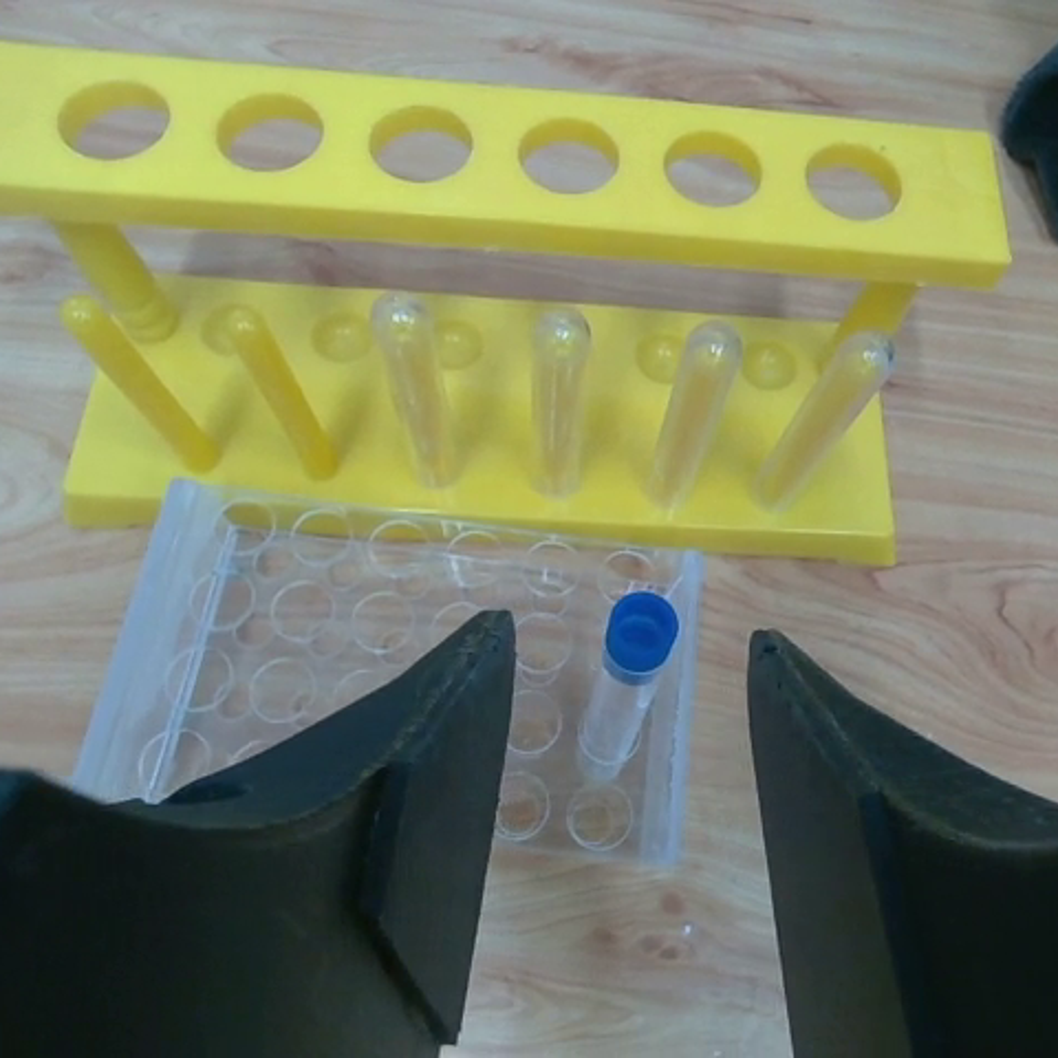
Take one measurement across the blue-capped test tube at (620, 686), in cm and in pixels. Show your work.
Physical size ~ 1.2 cm
Edges: (599, 681), (654, 695)
Size in pixels = sqrt((654 - 599)**2 + (695 - 681)**2) = 57 px
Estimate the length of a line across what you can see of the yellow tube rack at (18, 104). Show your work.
Physical size ~ 10.6 cm
Edges: (436, 511), (474, 87)
Size in pixels = sqrt((474 - 436)**2 + (511 - 87)**2) = 426 px
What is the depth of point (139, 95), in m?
0.184
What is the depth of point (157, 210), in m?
0.176
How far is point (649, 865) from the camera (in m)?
0.221
